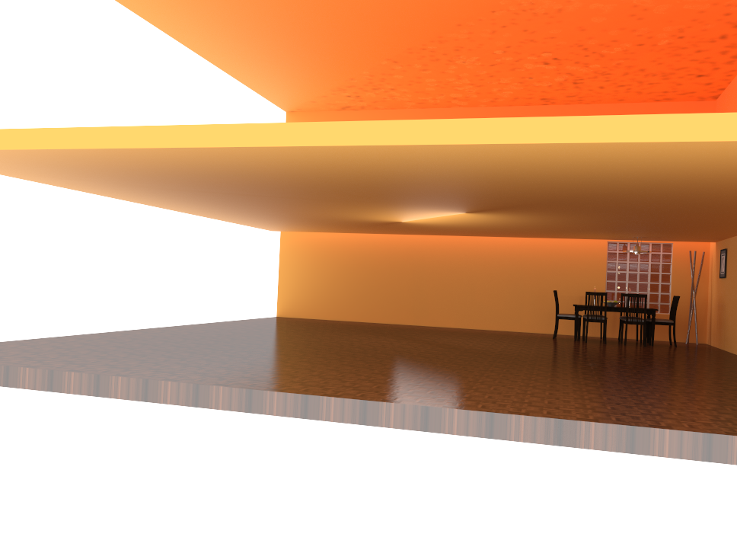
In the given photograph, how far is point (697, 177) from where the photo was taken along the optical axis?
5.22 metres

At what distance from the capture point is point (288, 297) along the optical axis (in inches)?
540

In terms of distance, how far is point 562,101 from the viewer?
12.1 meters

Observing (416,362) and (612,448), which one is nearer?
(612,448)

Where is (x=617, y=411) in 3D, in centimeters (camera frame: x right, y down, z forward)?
(167, 91, 454)

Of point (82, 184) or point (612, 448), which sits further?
point (82, 184)

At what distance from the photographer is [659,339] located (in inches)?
465

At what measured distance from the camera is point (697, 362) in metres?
8.16

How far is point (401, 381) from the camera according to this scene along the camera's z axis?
18.0 feet

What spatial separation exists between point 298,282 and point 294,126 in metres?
9.08

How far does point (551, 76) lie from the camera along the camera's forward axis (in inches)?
423

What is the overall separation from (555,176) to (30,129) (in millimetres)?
4190

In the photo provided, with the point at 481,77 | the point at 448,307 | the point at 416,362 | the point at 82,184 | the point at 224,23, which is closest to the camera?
the point at 416,362

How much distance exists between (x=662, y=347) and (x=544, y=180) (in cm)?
584

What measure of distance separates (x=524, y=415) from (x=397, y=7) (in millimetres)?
5869

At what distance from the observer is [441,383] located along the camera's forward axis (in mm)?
5467

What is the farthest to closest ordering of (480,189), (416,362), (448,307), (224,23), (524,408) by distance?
1. (448,307)
2. (224,23)
3. (416,362)
4. (480,189)
5. (524,408)

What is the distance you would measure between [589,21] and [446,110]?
462 centimetres

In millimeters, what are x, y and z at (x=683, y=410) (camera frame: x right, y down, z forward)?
(2183, 932, 4687)

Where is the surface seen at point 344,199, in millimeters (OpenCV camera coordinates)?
(-270, -872, 7613)

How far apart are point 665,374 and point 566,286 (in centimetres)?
552

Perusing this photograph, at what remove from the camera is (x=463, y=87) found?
38.0 feet

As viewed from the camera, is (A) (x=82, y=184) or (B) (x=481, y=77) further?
(B) (x=481, y=77)
